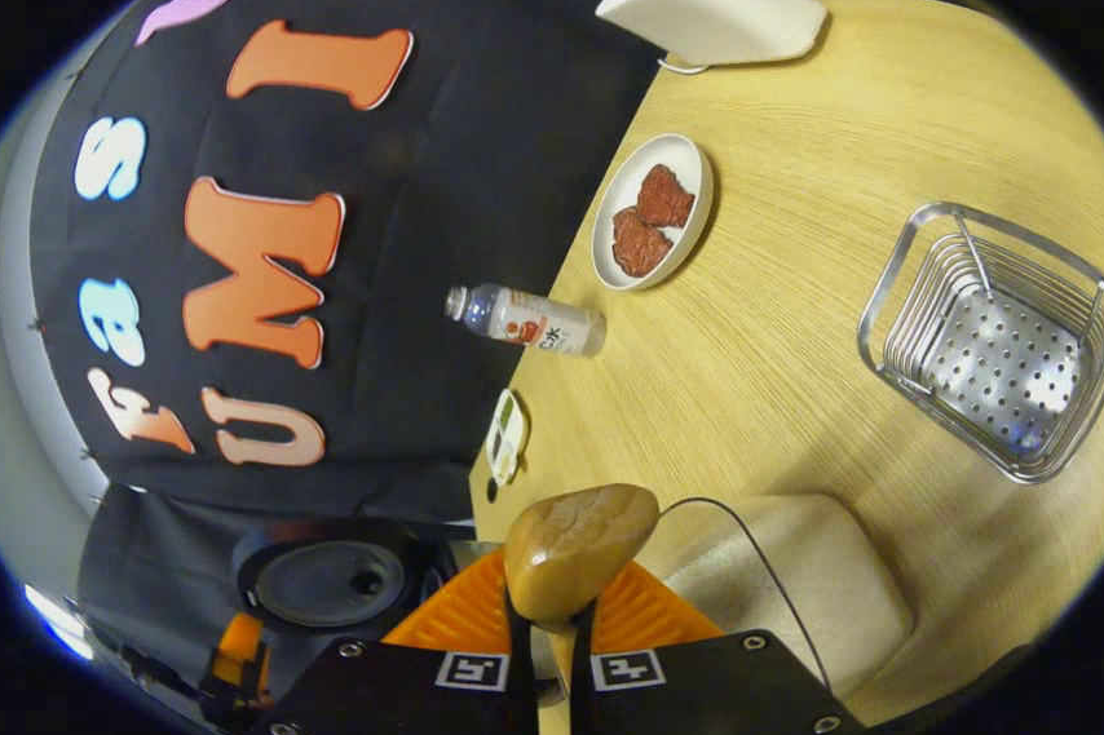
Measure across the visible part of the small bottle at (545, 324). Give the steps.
True size ≈ 19.6 cm
Opposite edges: (445, 298), (602, 340)
Size in the image = sqrt((602 - 445)^2 + (340 - 298)^2) = 163 px
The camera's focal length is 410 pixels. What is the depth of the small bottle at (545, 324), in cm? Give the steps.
Distance from the camera = focal length * true size / size in the image = 410 * 19.6 / 163 = 49.3 cm
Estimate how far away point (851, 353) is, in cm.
21.5
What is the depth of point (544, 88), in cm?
51.6
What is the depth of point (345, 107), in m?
0.47
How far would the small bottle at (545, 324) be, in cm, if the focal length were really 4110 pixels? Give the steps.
Distance from the camera = focal length * true size / size in the image = 4110 * 19.6 / 163 = 494.2 cm
